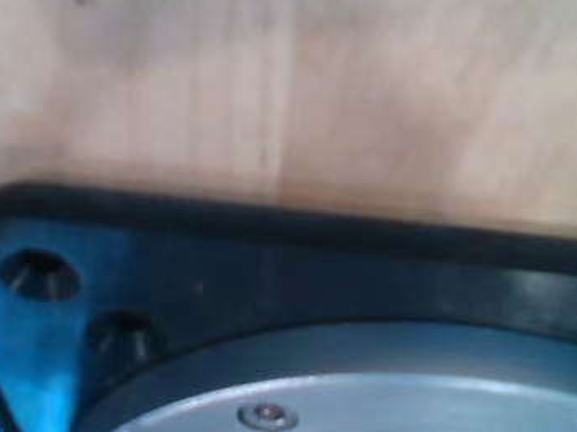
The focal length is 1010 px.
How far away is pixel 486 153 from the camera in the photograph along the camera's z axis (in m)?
0.13

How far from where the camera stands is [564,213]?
135 mm

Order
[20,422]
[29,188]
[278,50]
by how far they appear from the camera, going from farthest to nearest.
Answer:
1. [20,422]
2. [29,188]
3. [278,50]

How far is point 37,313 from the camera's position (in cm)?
15.1

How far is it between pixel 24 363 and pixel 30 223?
0.113ft

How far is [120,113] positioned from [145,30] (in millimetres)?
14

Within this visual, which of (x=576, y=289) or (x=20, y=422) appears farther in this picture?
(x=20, y=422)

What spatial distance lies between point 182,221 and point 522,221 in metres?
0.04

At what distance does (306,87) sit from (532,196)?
1.33 inches

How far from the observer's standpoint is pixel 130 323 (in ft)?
0.50

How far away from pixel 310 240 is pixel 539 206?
30 mm

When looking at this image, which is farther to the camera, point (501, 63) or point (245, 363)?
point (245, 363)

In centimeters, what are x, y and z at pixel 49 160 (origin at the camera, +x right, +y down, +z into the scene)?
(-3.2, -0.7, 13.4)

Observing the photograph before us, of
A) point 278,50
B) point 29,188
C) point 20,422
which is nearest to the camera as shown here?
point 278,50

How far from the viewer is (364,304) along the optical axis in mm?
141

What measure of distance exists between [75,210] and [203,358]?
27mm

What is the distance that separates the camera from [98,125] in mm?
128

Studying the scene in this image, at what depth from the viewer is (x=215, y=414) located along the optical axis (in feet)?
0.48

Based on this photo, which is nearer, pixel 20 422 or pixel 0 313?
pixel 0 313

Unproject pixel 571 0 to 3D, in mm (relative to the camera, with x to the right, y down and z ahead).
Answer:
(30, -23, 111)

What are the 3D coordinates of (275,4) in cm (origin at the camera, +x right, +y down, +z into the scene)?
(-0.1, -2.4, 11.3)

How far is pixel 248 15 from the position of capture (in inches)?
4.50

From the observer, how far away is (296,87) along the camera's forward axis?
0.12m
